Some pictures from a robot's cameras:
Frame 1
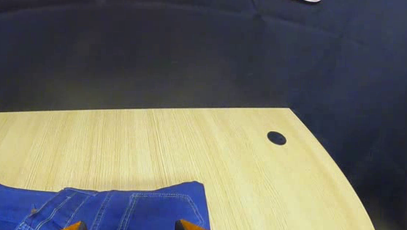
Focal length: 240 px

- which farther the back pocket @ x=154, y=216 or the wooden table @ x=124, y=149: The wooden table
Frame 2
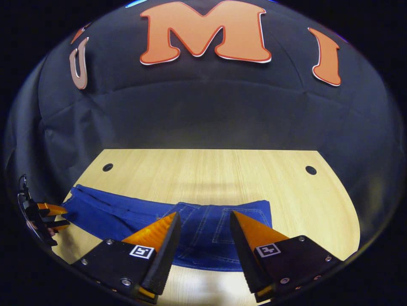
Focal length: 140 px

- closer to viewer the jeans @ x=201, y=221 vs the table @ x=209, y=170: The jeans
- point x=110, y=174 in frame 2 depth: 47.5 cm
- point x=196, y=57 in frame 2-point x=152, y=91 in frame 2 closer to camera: Point x=196, y=57 in frame 2
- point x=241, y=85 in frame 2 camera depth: 35.2 cm
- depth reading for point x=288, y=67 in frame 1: 64.0 cm
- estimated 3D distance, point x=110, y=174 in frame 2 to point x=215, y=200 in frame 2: 44.4 cm
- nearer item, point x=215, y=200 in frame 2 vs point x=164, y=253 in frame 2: Point x=164, y=253 in frame 2
